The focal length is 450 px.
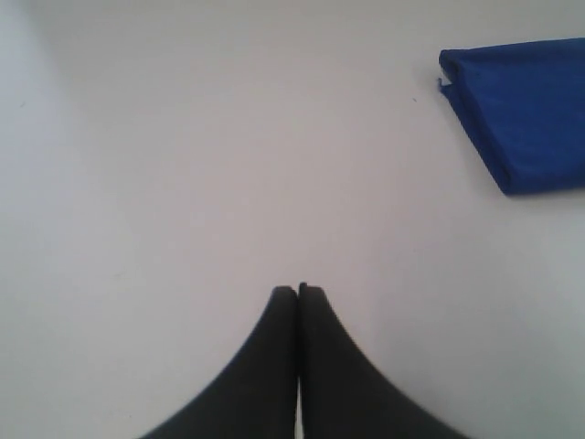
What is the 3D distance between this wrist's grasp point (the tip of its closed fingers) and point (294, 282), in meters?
0.150

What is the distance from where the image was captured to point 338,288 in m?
0.264

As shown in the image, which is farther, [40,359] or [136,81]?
[136,81]

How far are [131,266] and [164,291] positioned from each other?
0.103ft

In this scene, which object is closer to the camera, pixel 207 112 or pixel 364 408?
pixel 364 408

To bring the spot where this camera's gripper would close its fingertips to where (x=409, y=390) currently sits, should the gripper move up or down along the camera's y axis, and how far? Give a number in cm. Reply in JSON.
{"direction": "down", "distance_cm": 6.1}

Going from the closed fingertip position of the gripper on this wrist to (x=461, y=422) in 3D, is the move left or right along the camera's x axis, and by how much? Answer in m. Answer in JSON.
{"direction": "right", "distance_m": 0.076}

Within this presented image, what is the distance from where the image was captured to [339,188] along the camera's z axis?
325mm

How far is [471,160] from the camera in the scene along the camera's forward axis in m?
0.339

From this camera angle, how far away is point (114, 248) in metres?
0.296

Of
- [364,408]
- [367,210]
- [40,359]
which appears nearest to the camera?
[364,408]

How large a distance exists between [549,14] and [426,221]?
0.345 metres

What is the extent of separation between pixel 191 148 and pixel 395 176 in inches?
6.46

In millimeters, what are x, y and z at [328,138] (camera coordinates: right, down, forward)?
(31, -50, 367)

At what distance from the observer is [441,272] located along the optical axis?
0.268 meters

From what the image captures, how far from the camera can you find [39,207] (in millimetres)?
328

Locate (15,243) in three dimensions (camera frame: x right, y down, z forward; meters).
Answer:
(-0.183, 0.030, 0.303)

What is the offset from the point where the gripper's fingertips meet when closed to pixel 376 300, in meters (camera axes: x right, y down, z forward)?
(0.047, 0.026, 0.137)

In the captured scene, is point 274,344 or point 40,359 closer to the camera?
point 274,344

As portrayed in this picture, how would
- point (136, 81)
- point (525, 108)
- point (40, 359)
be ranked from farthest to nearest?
point (136, 81) > point (525, 108) > point (40, 359)

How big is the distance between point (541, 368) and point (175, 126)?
1.035 feet

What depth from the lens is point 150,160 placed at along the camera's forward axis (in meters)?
0.360

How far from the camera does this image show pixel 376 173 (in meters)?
0.334

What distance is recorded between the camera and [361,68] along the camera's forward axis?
1.448ft

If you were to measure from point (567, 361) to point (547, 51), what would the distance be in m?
0.292

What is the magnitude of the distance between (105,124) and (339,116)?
20.6 centimetres

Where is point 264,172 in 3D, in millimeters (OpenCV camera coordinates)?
(-20, -20, 341)
